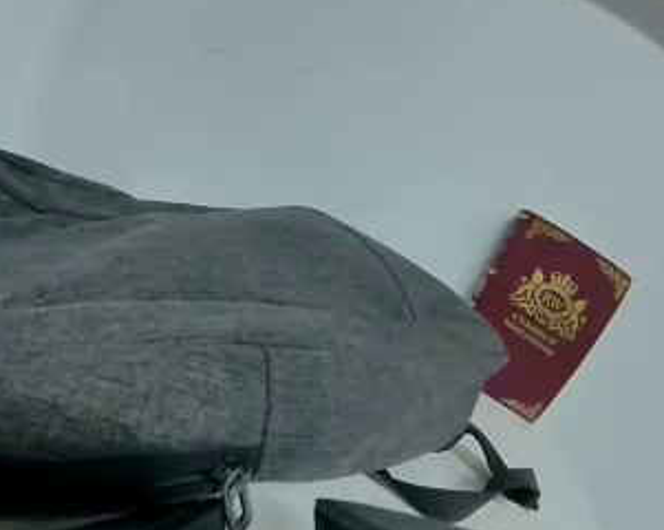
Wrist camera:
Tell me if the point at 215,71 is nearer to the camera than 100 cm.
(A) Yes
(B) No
A
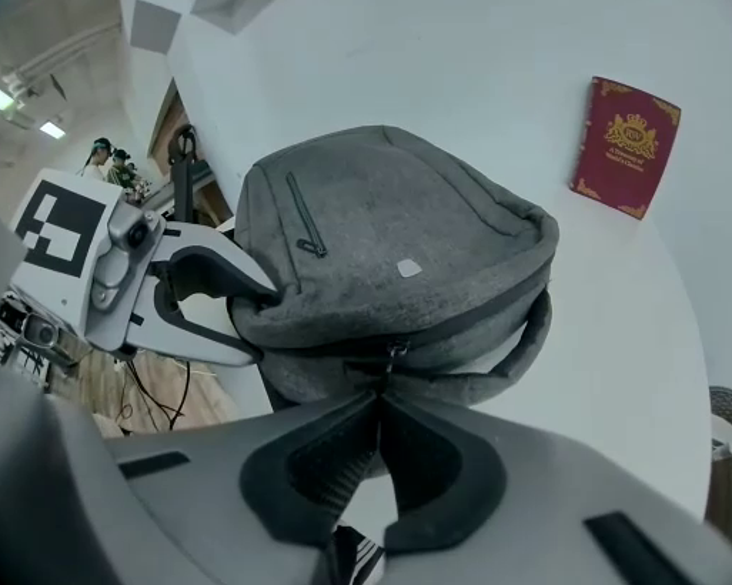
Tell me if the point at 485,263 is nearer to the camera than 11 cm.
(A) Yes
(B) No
B
